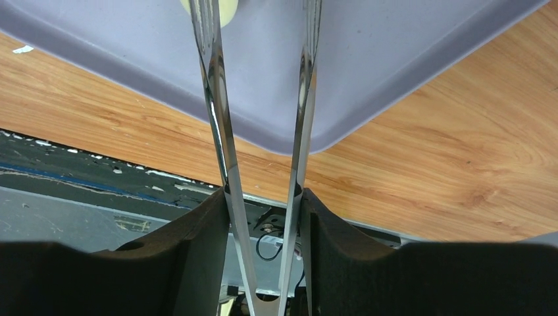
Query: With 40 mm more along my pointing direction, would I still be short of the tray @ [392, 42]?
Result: Yes
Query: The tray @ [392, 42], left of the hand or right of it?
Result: Right
